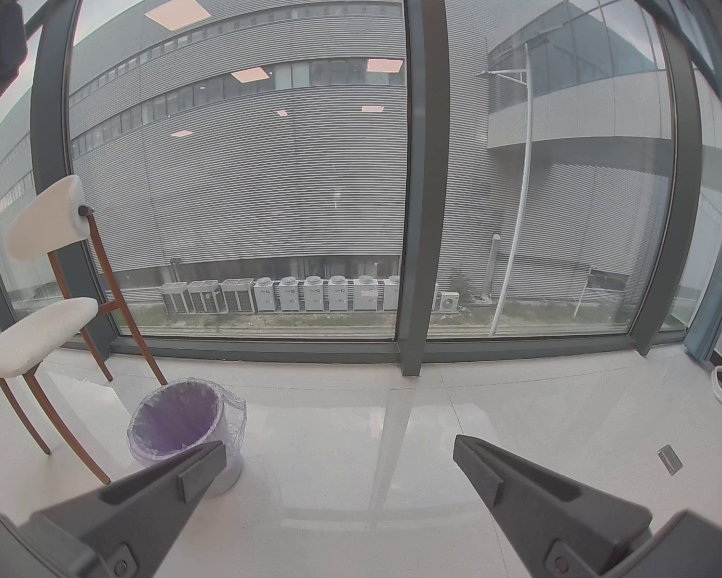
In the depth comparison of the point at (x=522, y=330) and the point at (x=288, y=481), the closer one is the point at (x=288, y=481).
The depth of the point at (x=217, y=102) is 636 mm.
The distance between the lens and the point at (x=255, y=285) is 891 mm.
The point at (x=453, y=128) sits 701 mm from the camera.
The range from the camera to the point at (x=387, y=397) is 763 mm.
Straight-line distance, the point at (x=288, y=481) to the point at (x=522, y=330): 1066 mm.
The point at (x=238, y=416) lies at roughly 465 mm from the camera.
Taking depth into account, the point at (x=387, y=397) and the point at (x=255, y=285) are 621 mm apart.
